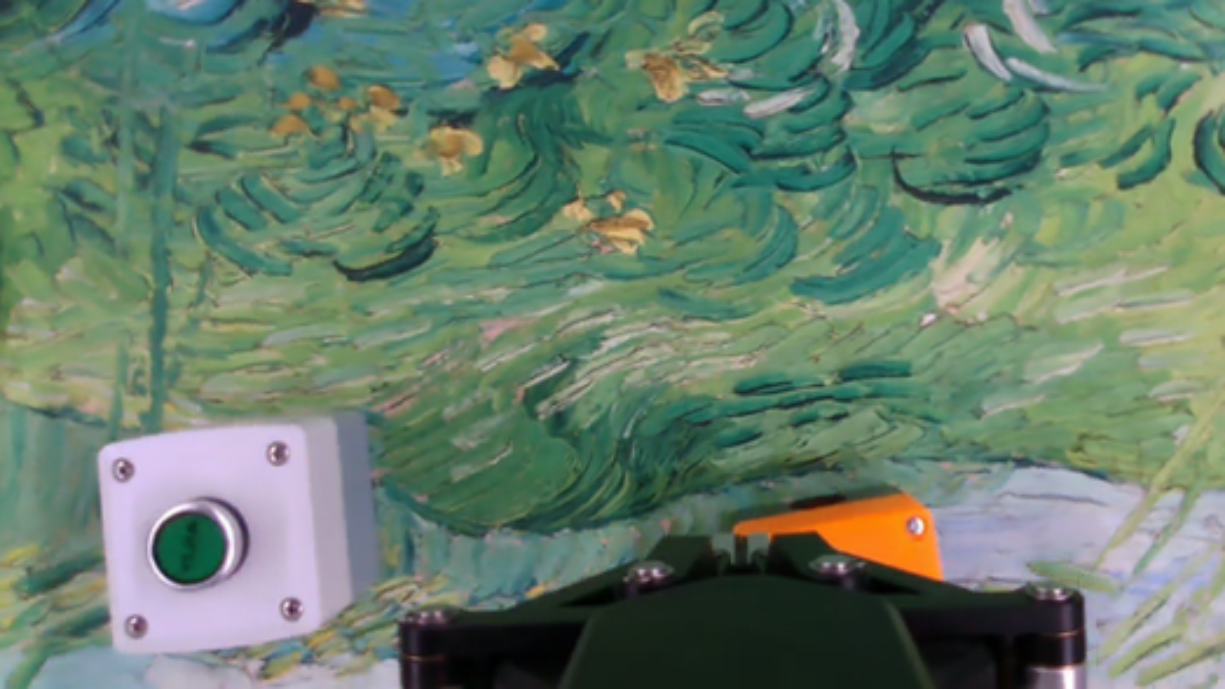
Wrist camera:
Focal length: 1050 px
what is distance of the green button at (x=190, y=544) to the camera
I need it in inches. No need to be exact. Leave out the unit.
14
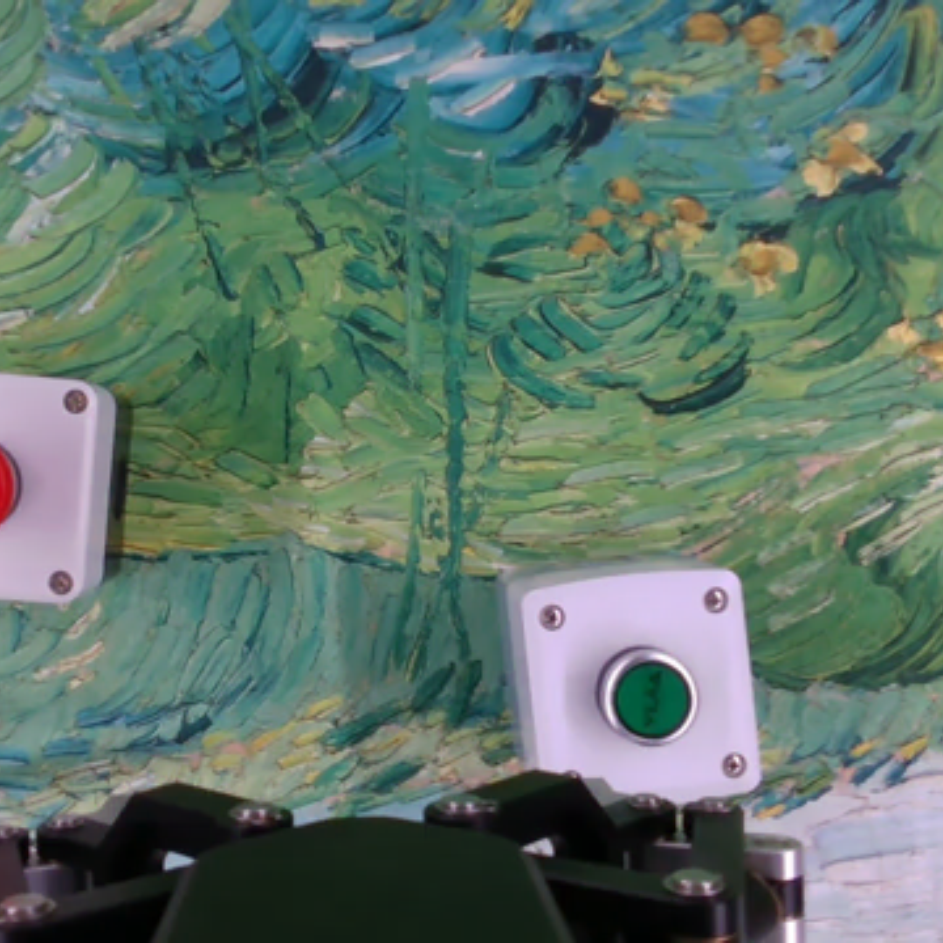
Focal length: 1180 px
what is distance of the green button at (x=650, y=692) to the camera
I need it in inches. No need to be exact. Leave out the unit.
14
